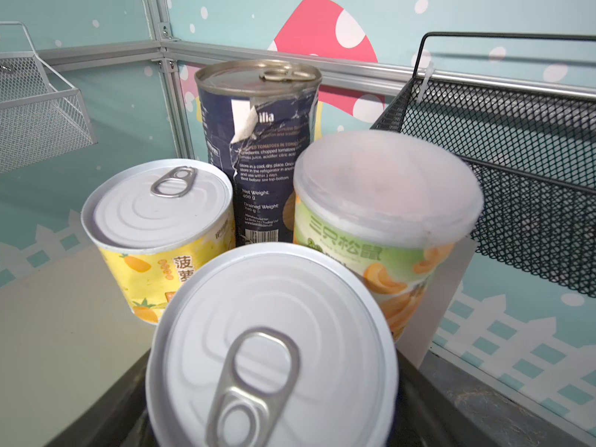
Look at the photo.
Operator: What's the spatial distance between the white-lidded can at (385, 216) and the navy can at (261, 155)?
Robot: 3.1 inches
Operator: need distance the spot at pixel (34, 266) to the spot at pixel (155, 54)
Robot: 19.7 inches
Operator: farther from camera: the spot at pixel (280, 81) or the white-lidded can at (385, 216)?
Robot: The spot at pixel (280, 81)
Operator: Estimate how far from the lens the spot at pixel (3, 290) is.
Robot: 5.7 inches
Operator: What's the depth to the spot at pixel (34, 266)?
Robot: 18.8 inches
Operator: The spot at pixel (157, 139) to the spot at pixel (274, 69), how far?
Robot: 23.4 inches
